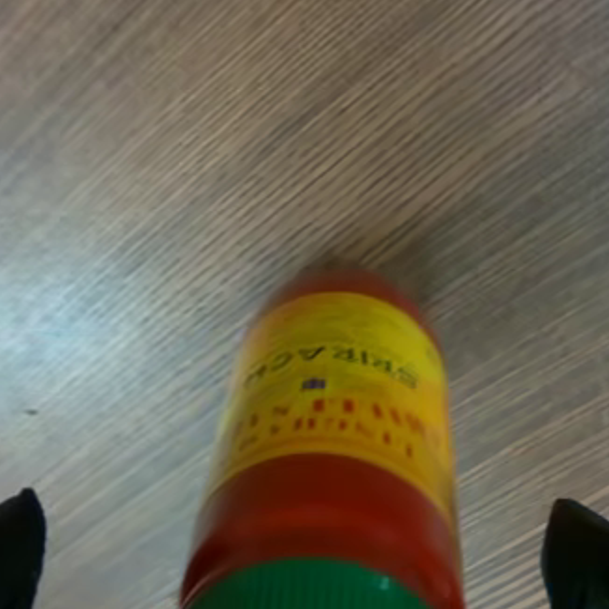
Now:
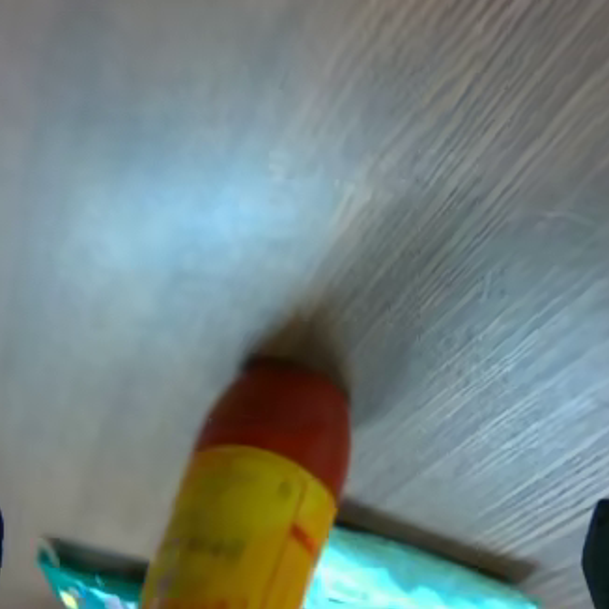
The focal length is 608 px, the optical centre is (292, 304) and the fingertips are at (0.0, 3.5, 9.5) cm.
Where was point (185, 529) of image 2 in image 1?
[323, 343]
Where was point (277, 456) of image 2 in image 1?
[410, 324]
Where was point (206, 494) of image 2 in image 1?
[341, 322]
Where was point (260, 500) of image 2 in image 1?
[415, 351]
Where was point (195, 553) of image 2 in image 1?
[354, 364]
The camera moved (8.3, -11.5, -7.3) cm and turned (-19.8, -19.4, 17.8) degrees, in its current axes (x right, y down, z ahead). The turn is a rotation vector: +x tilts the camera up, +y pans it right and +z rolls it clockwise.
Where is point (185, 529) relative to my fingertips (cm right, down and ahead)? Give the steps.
Match in image 1: (323, 343)
Lens distortion: small
Corrected for the turn = (323, 343) rotated by (19.8, 19.4, -17.8) degrees = (523, 75)
Disparity in y = 75 − 529 = -454 px
Pixels from centre = 75 − 304 = -229 px
Depth = (focal length × move down − pixels from centre × move ahead) / disparity = (608 × (-11.5) − (-229) × (-7.3)) / (-454) = (-6992 − 1671.7) / (-454) = -8663.7 / (-454) = 19.1 cm
Right of the camera = (x − centre x) × depth / focal length = (185 − 292) × 19.1 / 608 = -3.4 cm
Down from the camera = (y − centre y) × depth / focal length = (529 − 304) × 19.1 / 608 = 7.1 cm
Offset = (right, down, depth) − fingertips = (-3.4, 7.1, 19.1) − (0.0, 3.5, 9.5) = (-3.4, 3.6, 9.6) cm
Between the fingers? no
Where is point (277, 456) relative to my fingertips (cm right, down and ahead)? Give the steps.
Match in image 1: (410, 324)
Lens distortion: small
Corrected for the turn = (410, 324) rotated by (19.8, 19.4, -17.8) degrees = (627, 12)
Disparity in y = 12 − 456 = -444 px
Pixels from centre = 12 − 304 = -292 px
Depth = (focal length × move down − pixels from centre × move ahead) / disparity = (608 × (-11.5) − (-292) × (-7.3)) / (-444) = (-6992 − 2131.6) / (-444) = -9123.6 / (-444) = 20.5 cm
Right of the camera = (x − centre x) × depth / focal length = (277 − 292) × 20.5 / 608 = -0.5 cm
Down from the camera = (y − centre y) × depth / focal length = (456 − 304) × 20.5 / 608 = 5.1 cm
Offset = (right, down, depth) − fingertips = (-0.5, 5.1, 20.5) − (0.0, 3.5, 9.5) = (-0.5, 1.6, 11.0) cm
Between the fingers? no
